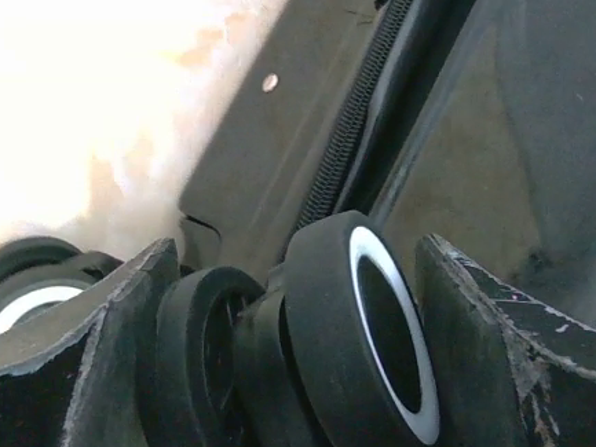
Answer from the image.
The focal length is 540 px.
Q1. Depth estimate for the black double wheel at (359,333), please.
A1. approximately 97 mm

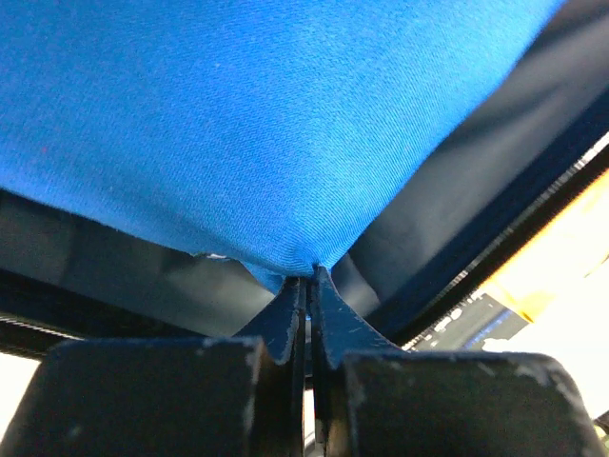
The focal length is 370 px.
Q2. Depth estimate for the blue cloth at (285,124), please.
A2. approximately 115 mm

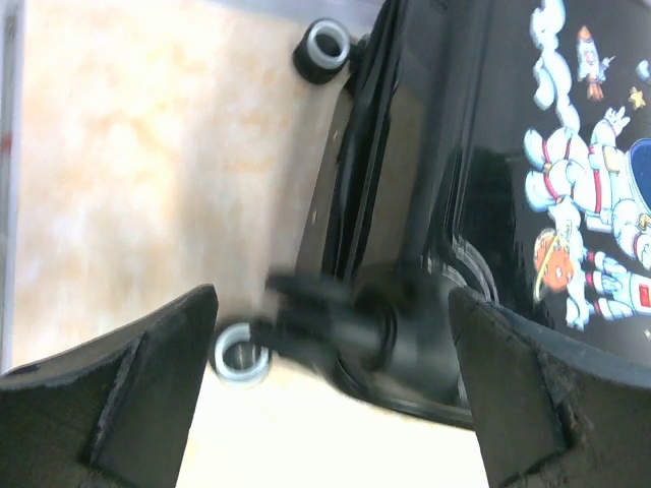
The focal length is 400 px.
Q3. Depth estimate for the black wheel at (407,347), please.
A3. approximately 202 mm

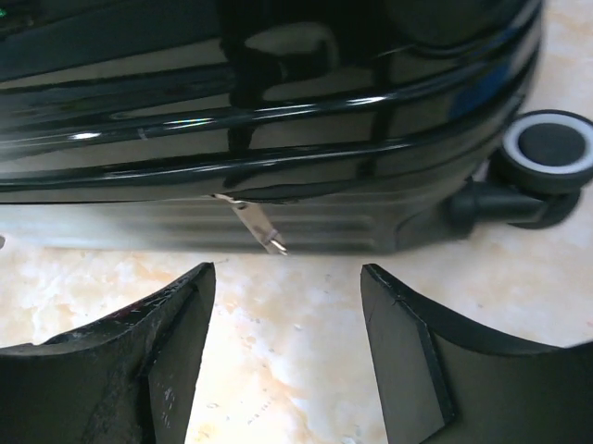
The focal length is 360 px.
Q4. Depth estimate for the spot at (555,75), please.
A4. approximately 276 mm

